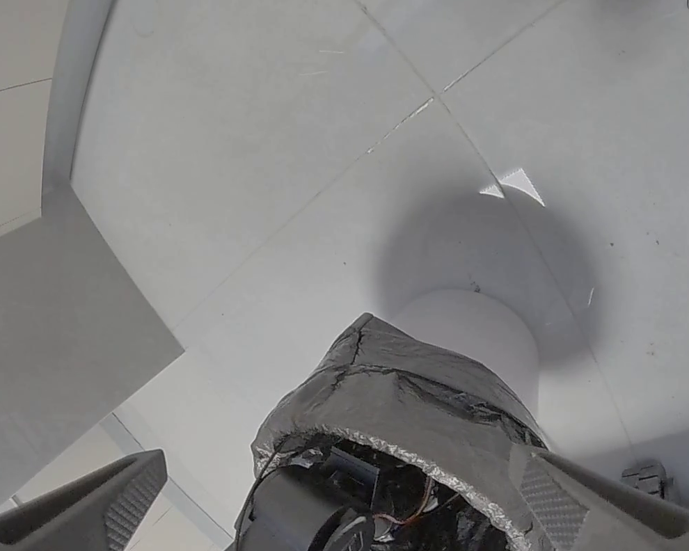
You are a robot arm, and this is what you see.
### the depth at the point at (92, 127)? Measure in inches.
23.1 in

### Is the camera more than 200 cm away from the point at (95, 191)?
no

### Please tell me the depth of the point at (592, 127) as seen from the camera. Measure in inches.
10.0 in

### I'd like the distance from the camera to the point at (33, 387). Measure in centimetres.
55.2 cm

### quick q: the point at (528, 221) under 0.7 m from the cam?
yes

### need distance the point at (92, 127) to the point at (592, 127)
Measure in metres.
0.797 m

